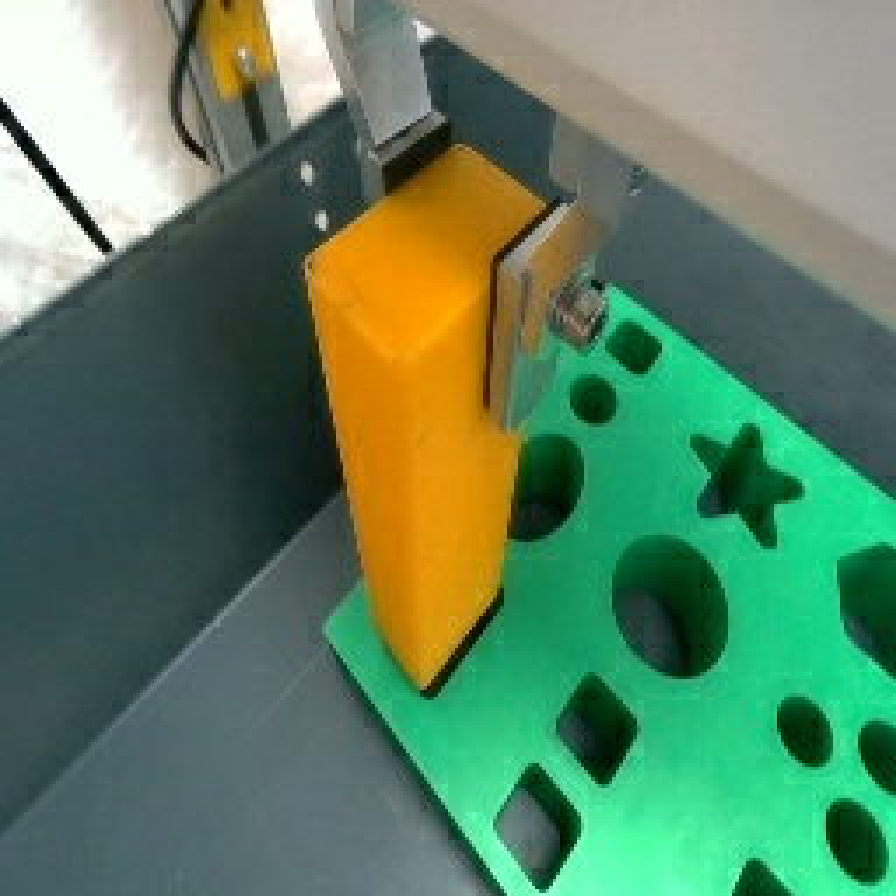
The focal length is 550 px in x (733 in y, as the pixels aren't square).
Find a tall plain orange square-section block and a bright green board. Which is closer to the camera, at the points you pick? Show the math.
Tall plain orange square-section block: at (400, 295), depth: about 11.8 cm
Bright green board: at (687, 778), depth: about 22.0 cm
Compare the depths: 11.8 < 22.0
Closer to the camera: tall plain orange square-section block
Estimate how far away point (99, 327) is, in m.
0.224
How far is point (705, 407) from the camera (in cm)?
29.6
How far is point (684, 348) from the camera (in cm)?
31.4
